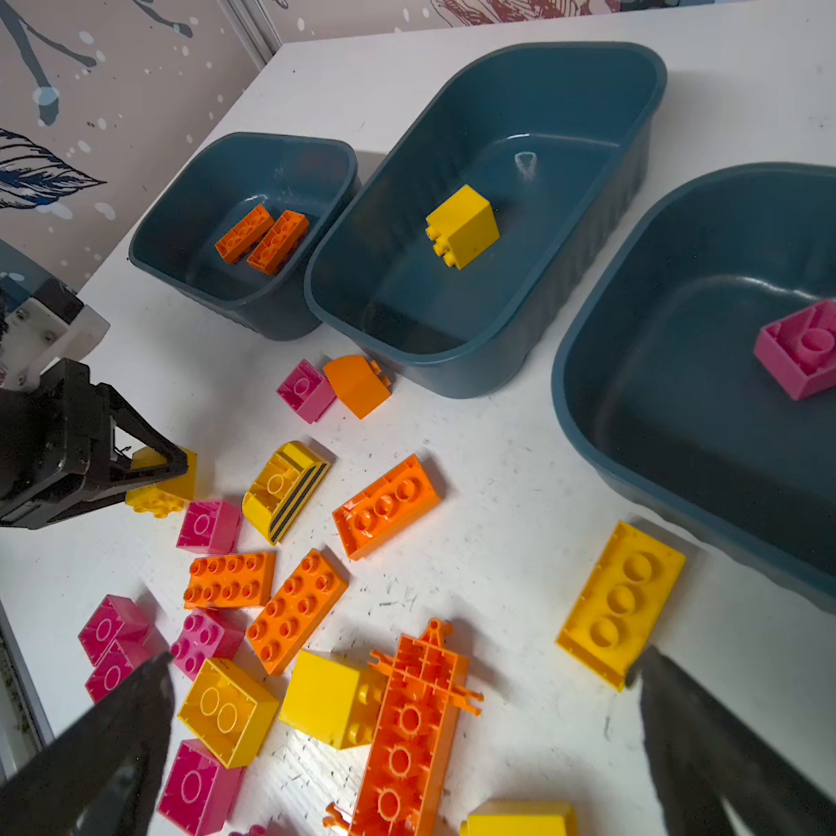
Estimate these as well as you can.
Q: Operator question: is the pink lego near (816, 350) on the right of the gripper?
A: yep
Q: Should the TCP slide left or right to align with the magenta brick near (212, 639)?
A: left
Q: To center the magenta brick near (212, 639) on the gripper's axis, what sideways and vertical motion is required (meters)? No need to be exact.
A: left by 0.12 meters, down by 0.16 meters
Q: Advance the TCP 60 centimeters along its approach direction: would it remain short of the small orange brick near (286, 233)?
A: nope
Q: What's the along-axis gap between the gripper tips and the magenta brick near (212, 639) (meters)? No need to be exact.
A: 0.13 meters
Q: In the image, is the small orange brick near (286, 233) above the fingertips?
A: yep
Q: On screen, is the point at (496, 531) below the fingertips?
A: nope
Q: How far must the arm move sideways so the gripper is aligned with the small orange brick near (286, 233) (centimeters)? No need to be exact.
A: left by 11 centimeters
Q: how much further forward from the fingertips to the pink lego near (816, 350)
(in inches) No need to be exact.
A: 6 inches
